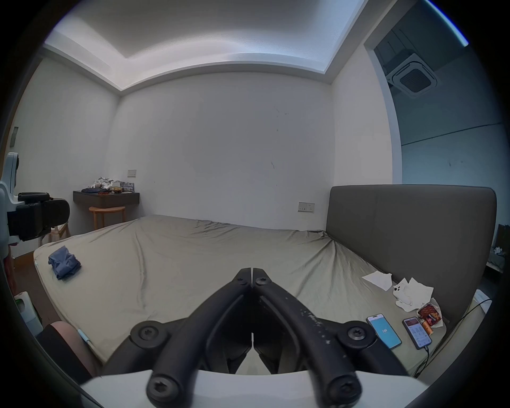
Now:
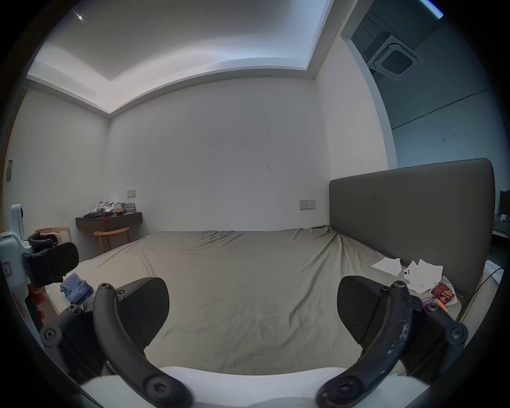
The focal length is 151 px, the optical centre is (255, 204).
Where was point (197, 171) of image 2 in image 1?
[200, 159]
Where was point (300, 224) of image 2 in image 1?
[296, 225]
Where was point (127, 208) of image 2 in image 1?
[126, 187]
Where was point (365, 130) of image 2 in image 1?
[374, 141]
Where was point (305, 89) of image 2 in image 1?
[320, 92]
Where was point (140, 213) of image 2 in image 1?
[138, 194]
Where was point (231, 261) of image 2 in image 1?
[222, 253]
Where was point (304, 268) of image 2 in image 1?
[295, 270]
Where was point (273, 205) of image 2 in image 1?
[272, 203]
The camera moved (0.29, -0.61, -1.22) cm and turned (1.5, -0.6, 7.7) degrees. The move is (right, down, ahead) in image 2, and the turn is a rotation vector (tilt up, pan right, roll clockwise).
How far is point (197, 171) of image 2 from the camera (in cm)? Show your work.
Same point in image 1: (200, 159)
Lens distortion: small
With the camera's turn undone = (200, 159) rotated by (-1.5, 0.6, -7.7) degrees = (197, 171)
Shift in x = 197 - 197 = 0 px, too small to triangulate
Depth by eye ≈ 154.5 cm
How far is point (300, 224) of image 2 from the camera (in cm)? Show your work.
Same point in image 1: (296, 225)
Lens distortion: small
With the camera's turn undone = (296, 225) rotated by (-1.5, 0.6, -7.7) degrees = (301, 223)
Shift in x = 301 - 300 = 1 px, too small to triangulate
Depth by eye ≈ 154.9 cm
